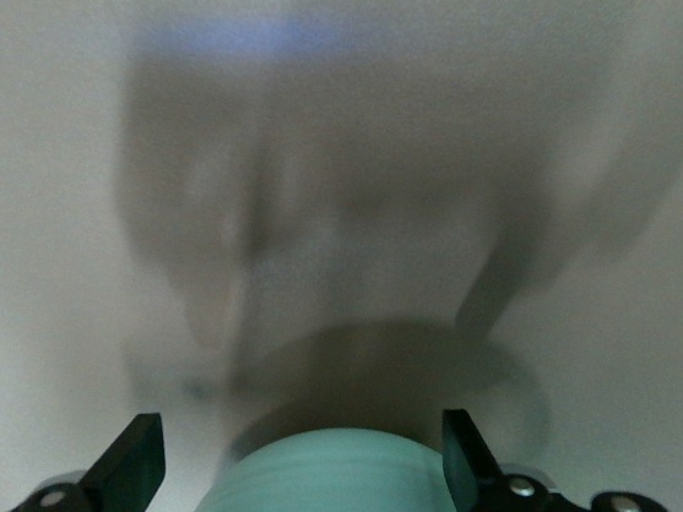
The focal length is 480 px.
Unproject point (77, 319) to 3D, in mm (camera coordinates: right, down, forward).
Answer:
(-91, 22, 162)

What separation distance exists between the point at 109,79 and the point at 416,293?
0.107 m

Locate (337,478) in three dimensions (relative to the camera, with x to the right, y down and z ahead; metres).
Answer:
(-0.001, 0.066, 0.141)

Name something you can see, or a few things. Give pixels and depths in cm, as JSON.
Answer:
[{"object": "green bowl", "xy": [328, 488], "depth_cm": 13.8}]

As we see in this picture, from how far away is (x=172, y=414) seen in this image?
0.609 feet

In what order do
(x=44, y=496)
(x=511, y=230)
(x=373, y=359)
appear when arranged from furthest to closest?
(x=373, y=359)
(x=511, y=230)
(x=44, y=496)

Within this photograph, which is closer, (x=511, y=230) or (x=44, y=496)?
(x=44, y=496)

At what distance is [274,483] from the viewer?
0.471 feet

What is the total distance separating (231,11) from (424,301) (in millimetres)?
101

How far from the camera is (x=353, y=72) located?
0.118 m

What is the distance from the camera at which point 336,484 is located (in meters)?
0.139

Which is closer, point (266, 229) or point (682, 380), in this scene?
point (266, 229)

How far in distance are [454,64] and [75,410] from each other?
0.186 meters

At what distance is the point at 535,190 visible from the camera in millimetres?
134

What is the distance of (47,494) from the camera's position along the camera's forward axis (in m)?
0.103

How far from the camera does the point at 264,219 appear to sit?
0.141 m

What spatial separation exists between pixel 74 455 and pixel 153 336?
82 millimetres

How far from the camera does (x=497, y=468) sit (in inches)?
4.60
